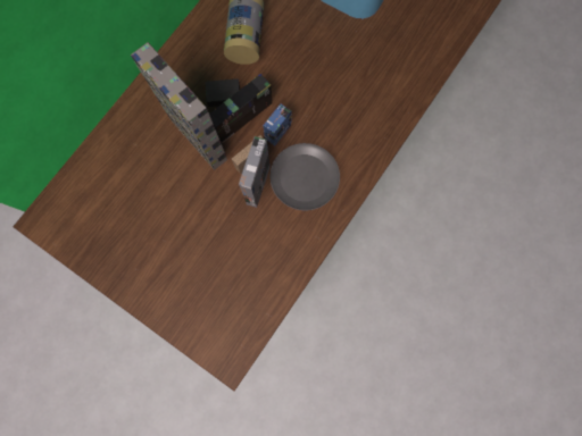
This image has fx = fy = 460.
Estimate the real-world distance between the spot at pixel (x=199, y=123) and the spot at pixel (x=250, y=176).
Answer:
116 mm.
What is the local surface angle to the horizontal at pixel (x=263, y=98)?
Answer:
89°.
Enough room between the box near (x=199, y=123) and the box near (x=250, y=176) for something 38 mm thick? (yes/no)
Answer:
Yes.
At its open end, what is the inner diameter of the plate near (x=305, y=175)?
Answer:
132 mm.
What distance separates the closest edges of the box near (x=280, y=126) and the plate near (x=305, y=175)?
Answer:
21 mm.
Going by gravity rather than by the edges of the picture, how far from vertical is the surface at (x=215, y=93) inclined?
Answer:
90°.
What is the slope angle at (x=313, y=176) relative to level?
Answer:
0°.
